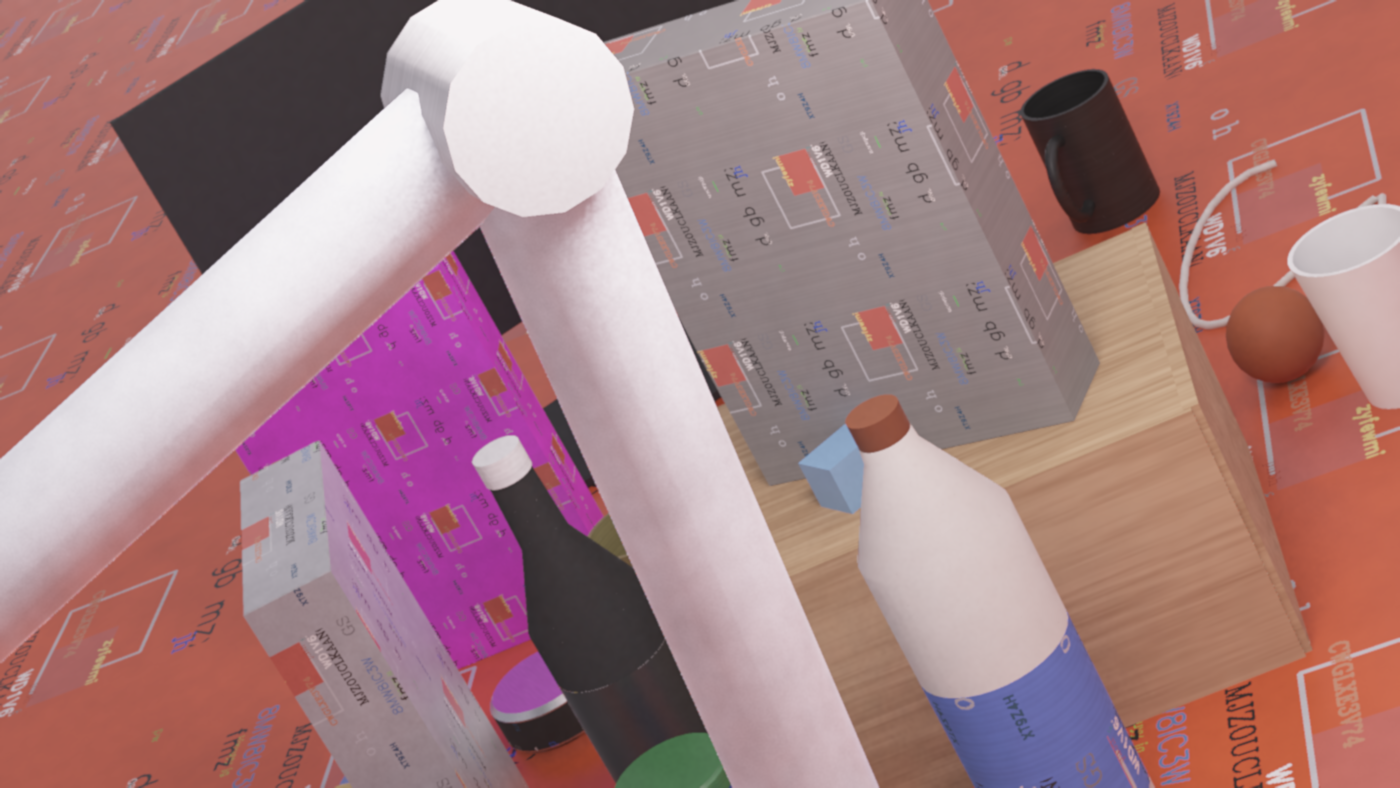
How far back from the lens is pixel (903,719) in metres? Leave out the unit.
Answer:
1.84
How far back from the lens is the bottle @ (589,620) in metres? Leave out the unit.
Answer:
1.83
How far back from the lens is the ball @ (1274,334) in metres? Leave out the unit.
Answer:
2.06
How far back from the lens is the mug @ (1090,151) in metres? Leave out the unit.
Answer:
2.40
